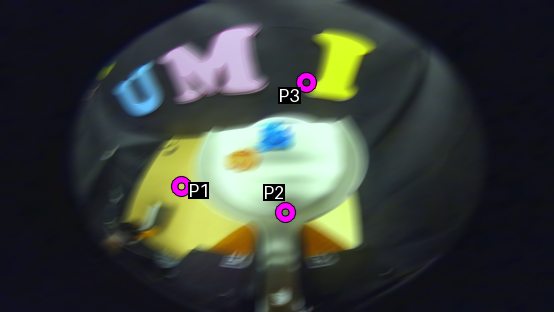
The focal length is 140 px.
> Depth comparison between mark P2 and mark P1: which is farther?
Mark P1
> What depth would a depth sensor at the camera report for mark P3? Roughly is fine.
36 cm
